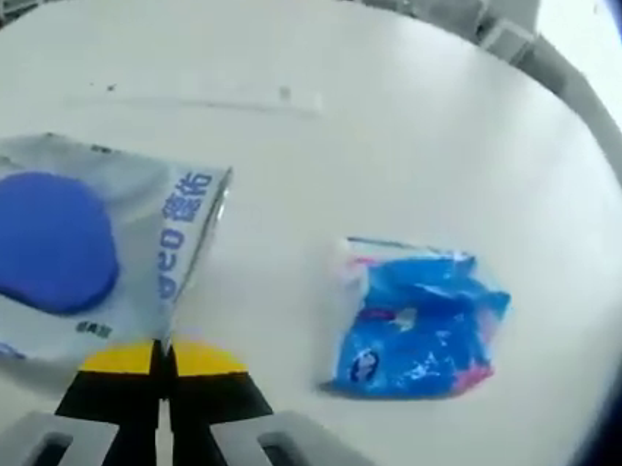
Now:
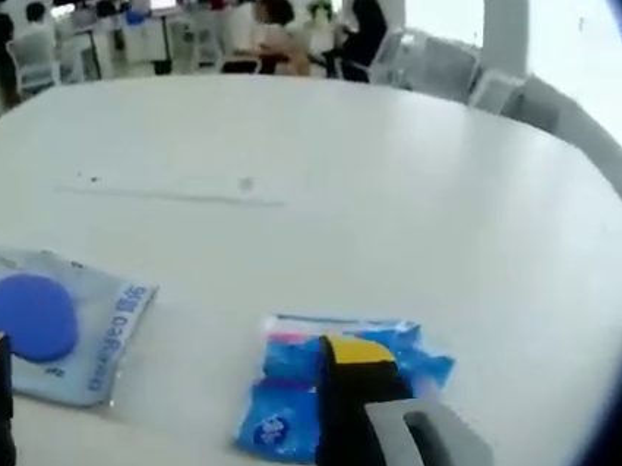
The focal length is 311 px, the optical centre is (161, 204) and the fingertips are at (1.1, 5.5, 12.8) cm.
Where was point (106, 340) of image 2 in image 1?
[156, 277]
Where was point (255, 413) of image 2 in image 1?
[349, 348]
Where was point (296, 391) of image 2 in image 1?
[383, 322]
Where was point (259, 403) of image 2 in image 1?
[352, 336]
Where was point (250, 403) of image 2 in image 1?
[341, 337]
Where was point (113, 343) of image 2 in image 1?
[165, 283]
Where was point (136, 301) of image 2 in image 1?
[198, 199]
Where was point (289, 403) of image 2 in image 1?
[378, 335]
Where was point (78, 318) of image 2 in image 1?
[115, 239]
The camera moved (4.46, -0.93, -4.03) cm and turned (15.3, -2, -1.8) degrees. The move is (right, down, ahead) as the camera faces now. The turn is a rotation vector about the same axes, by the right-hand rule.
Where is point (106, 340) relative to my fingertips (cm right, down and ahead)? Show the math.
Same point in image 1: (156, 277)
Lens distortion: too large to triangulate
Depth ~ 19.4 cm
Right of the camera ~ -3.7 cm
Down from the camera ~ 9.2 cm
From the fingertips = (right, down, depth) - fingertips = (-3.7, 9.2, 19.4) - (1.1, 5.5, 12.8) = (-4.8, 3.7, 6.6) cm
Between the fingers? no
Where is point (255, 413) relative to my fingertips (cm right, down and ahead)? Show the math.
Same point in image 1: (349, 348)
Lens distortion: too large to triangulate
Depth ~ 13.9 cm
Right of the camera ~ 5.2 cm
Down from the camera ~ 11.6 cm
From the fingertips = (right, down, depth) - fingertips = (5.2, 11.6, 13.9) - (1.1, 5.5, 12.8) = (4.1, 6.1, 1.1) cm
Between the fingers? no
